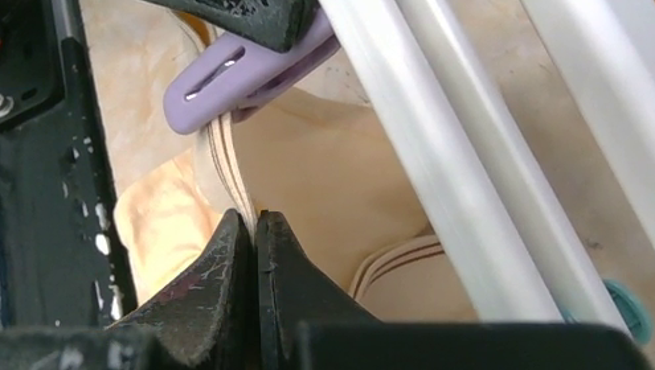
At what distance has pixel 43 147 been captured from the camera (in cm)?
31.2

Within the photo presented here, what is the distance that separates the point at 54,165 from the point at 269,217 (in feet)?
0.718

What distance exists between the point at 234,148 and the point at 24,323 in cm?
19.9

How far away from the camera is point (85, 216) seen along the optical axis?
0.944ft

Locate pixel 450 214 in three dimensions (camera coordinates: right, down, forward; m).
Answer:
(0.019, 0.004, 0.092)

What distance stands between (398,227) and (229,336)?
0.155 metres

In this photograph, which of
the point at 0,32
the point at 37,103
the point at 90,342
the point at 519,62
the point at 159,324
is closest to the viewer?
the point at 90,342

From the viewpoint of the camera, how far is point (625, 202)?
0.756ft

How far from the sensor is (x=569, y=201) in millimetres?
236

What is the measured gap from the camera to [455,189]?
91 mm

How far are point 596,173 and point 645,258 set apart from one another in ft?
0.118

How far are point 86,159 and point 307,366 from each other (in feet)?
0.969

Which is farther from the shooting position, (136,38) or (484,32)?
(136,38)

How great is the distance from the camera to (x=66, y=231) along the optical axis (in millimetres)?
286

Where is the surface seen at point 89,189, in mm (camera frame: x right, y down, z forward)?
(-126, 3, 294)

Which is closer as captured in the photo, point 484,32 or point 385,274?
point 385,274

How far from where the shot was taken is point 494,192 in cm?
9.2

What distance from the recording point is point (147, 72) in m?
0.316

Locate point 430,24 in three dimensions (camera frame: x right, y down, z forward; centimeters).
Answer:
(1.7, -2.7, 9.7)

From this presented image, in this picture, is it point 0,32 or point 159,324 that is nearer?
point 159,324

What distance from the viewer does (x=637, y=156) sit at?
116 millimetres

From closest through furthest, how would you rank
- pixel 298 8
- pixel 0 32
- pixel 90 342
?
pixel 90 342
pixel 298 8
pixel 0 32

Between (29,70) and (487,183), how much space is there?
32.0 centimetres
